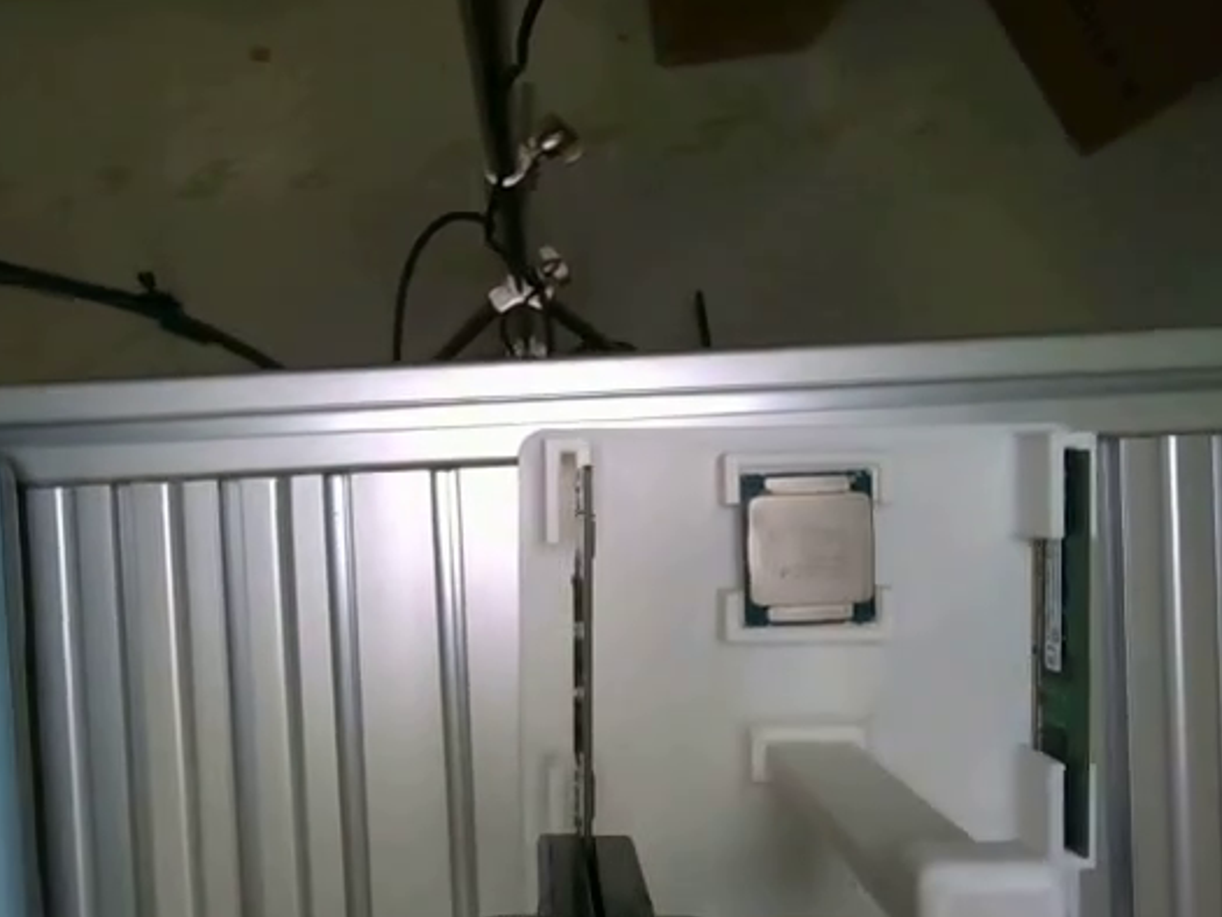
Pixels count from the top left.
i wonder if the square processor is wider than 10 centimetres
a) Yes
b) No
b
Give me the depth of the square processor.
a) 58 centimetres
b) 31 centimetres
b
